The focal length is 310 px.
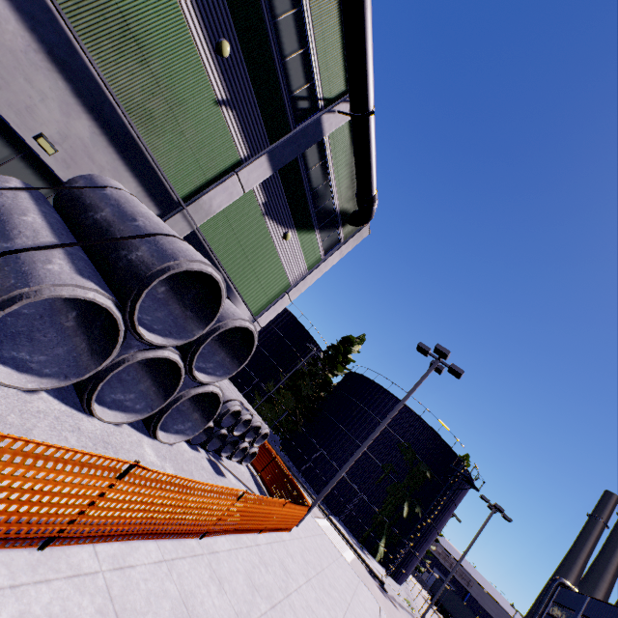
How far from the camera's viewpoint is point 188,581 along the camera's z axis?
462cm

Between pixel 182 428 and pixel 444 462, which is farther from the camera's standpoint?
pixel 444 462

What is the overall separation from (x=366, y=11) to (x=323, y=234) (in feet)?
32.5

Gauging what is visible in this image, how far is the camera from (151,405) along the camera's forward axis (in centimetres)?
734

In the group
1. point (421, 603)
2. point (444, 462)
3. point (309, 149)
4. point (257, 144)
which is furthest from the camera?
point (421, 603)

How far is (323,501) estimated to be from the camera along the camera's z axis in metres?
28.4

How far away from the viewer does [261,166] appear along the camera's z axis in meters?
12.9

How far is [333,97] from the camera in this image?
13.8 m

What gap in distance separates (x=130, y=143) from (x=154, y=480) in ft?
32.7

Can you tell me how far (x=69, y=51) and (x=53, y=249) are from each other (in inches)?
240

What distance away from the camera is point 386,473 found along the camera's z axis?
95.0 ft

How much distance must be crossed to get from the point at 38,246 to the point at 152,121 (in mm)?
6607

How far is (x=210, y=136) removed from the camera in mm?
11117

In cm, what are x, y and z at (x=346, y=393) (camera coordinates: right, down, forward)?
(428, 973, 3559)

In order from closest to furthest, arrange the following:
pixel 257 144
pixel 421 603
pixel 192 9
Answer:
1. pixel 192 9
2. pixel 257 144
3. pixel 421 603

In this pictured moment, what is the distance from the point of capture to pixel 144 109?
9383mm

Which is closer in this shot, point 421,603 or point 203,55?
point 203,55

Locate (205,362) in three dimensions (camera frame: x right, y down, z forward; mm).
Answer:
(-2924, 1509, 8703)

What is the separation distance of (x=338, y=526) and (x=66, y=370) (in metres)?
24.0

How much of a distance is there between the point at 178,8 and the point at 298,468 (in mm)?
33220

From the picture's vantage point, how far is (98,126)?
888cm

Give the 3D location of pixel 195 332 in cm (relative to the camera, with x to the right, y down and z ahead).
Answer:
(-255, 53, 694)

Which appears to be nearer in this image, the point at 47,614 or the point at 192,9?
the point at 47,614
